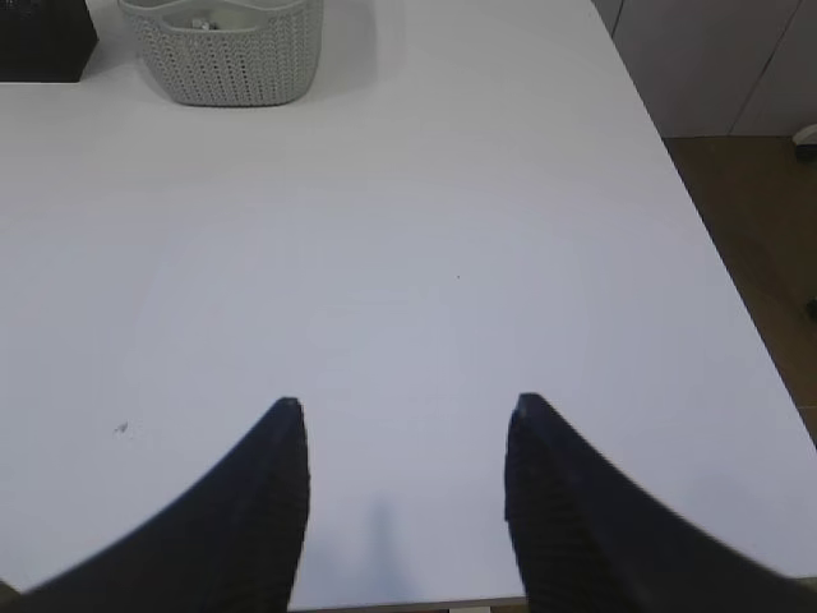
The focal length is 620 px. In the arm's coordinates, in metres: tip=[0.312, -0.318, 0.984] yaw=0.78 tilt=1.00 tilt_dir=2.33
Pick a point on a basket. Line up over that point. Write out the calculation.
Basket: pixel (213, 51)
Spot straight below the gripper: (382, 579)
Offset right in the picture ≈ -0.130 m
Offset up in the picture ≈ 0.365 m
Picture right, in the arm's axes = (cos(yaw), sin(yaw)) = (cos(0.78), sin(0.78)) = (0.711, 0.703)
Picture up, in the arm's axes = (-sin(yaw), cos(yaw)) = (-0.703, 0.711)
Move = offset right * picture right + offset up * picture up = -0.130 * (0.711, 0.703) + 0.365 * (-0.703, 0.711) = (-0.349, 0.168) m
New position = tip + move = (0.312, -0.318) + (-0.349, 0.168) = (-0.037, -0.150) m
Distance to move = sqrt((-0.349)^2 + 0.168^2) = 0.387 m
Lined up before the move (within 0.02 m)? 0.387 >= 0.02, so no
